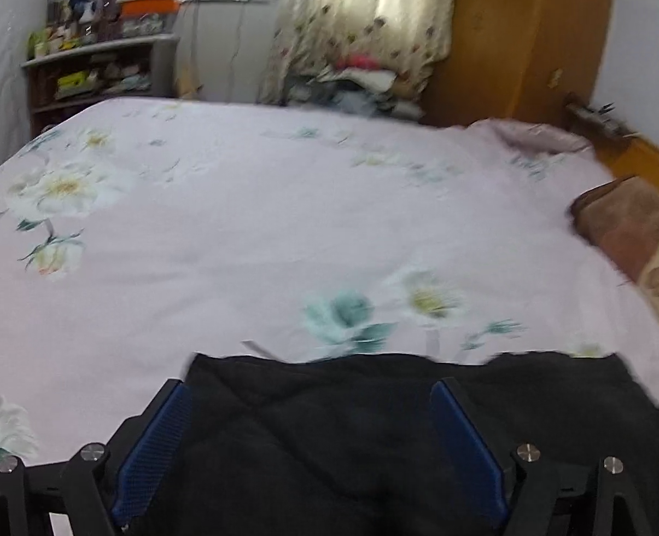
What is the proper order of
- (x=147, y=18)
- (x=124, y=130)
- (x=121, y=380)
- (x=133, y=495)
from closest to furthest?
(x=133, y=495), (x=121, y=380), (x=124, y=130), (x=147, y=18)

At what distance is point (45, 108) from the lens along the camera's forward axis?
3.357ft

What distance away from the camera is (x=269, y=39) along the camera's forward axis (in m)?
1.477

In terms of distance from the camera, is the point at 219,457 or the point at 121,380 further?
the point at 121,380

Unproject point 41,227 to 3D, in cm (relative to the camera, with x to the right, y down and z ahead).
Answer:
(-35.8, -5.8, 30.7)

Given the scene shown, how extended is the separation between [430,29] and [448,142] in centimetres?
101.4

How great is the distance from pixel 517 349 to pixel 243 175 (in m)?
0.473

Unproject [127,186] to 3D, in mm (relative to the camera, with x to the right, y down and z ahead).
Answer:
(-296, -126, 427)

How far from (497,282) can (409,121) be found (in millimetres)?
1337

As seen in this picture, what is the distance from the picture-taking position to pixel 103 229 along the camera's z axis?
34.0 centimetres

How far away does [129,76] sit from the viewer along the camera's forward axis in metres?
1.162

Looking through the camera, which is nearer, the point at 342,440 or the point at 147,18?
the point at 342,440

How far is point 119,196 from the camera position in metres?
0.401

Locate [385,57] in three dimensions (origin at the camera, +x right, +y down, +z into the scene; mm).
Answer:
(328, -1182, 1616)

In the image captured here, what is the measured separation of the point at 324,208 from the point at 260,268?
17.1 centimetres

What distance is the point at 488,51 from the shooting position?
122.4 centimetres

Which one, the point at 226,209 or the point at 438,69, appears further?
the point at 438,69

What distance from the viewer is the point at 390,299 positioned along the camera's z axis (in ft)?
1.214

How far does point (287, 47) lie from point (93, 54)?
97.6 centimetres

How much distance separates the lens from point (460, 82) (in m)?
1.468

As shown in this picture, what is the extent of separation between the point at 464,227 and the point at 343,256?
266 millimetres

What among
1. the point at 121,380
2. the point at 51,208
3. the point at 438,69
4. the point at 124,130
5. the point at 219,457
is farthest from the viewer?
the point at 438,69

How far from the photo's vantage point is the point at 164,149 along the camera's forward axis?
557mm
